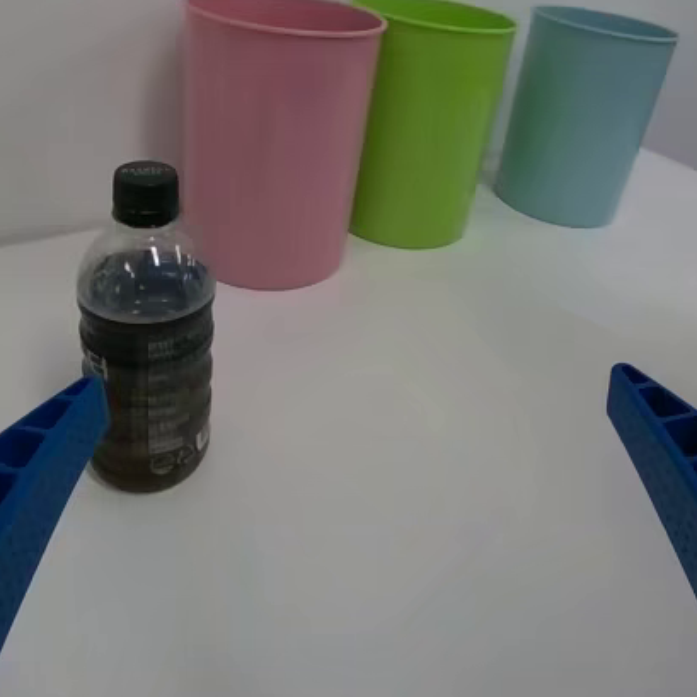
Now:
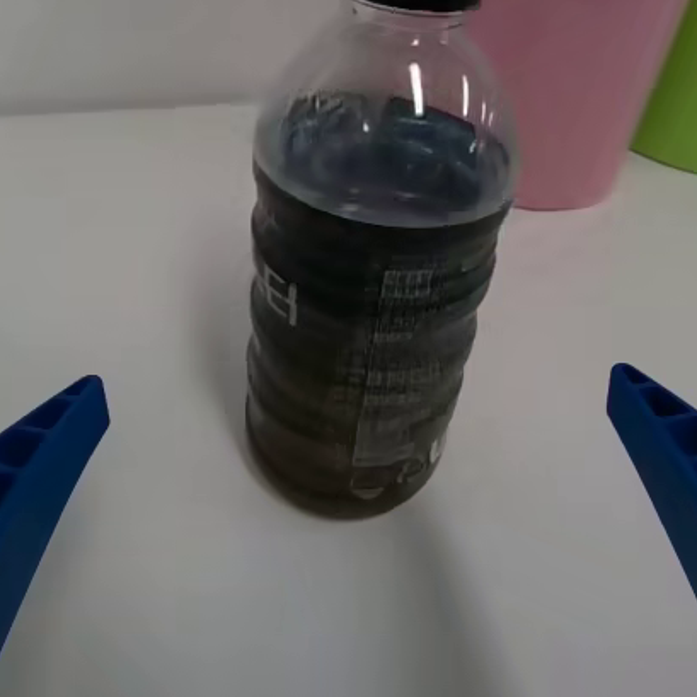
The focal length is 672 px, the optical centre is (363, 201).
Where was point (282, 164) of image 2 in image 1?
[91, 299]
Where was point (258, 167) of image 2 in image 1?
[79, 302]
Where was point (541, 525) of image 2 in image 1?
[265, 474]
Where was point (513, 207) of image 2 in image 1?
[269, 288]
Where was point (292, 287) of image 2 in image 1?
[103, 359]
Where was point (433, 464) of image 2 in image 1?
[202, 449]
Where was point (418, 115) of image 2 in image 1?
[156, 266]
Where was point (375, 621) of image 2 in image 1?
[168, 534]
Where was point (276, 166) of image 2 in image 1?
[88, 300]
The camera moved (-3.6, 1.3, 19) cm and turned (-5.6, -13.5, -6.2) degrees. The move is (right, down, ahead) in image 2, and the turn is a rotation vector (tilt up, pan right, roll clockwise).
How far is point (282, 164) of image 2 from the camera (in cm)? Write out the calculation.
Same point in image 1: (91, 299)
Lens distortion: small
Without the rotation = (91, 299) rotated by (5.6, 13.5, 6.2) degrees = (258, 209)
Parallax in y = 209 − 164 = 45 px
Pixels from centre = 209 − 201 = 8 px
Depth = (focal length × move down − pixels from centre × move ahead) ÷ parallax = (672 × 1.3 − 8 × 19) ÷ 45 = (873.6 − 152) ÷ 45 = 721.6 ÷ 45 = 16.0 cm
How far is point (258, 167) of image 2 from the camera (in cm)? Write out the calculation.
Same point in image 1: (79, 302)
Lens distortion: small
Without the rotation = (79, 302) rotated by (5.6, 13.5, 6.2) degrees = (248, 210)
Parallax in y = 210 − 167 = 43 px
Pixels from centre = 210 − 201 = 9 px
Depth = (focal length × move down − pixels from centre × move ahead) ÷ parallax = (672 × 1.3 − 9 × 19) ÷ 43 = (873.6 − 171) ÷ 43 = 702.6 ÷ 43 = 16.3 cm
